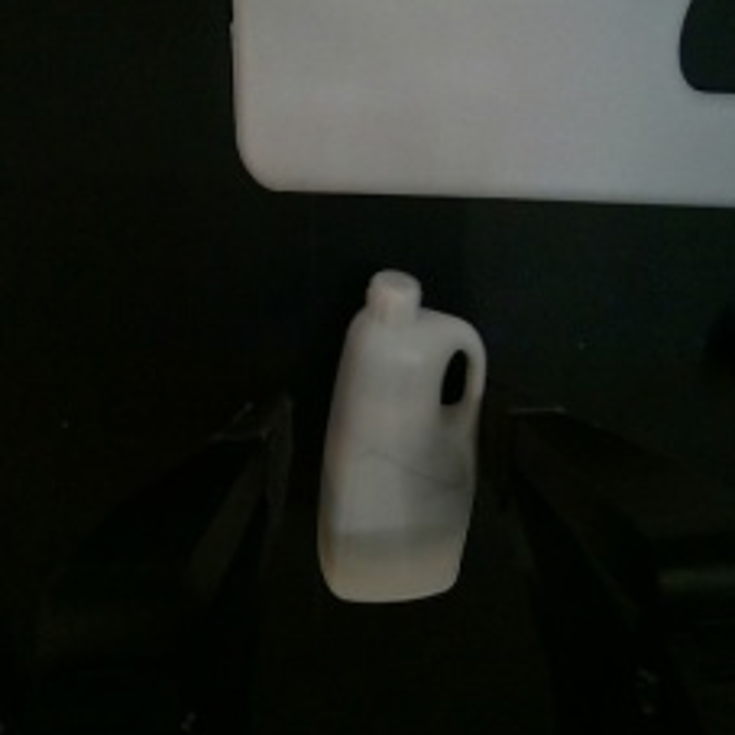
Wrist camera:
Q1. Can you measure pixel <299, 218> to the moulded handle at pixel <477, 377>?
A1. Approx. 0.054 m

Q2. What's the distance to the moulded handle at pixel <477, 377> from the camera position?
A2. Approx. 0.131 m

Q3. What's the camera depth reading for pixel <59, 247>?
A3. Approx. 0.120 m

Q4. Looking at this photo, what's the depth of pixel <299, 218>?
A4. Approx. 0.125 m

Q5. How far back from pixel <37, 717> is pixel <134, 270> along the optical axis?
A5. Approx. 0.058 m

Q6. the depth at pixel <613, 302>?
A6. Approx. 0.149 m

Q7. Less than 0.1 m between the lens and pixel <471, 263>?
A7. No

Q8. How far into the scene is pixel <318, 212>, counting from the camera?
A8. Approx. 0.125 m

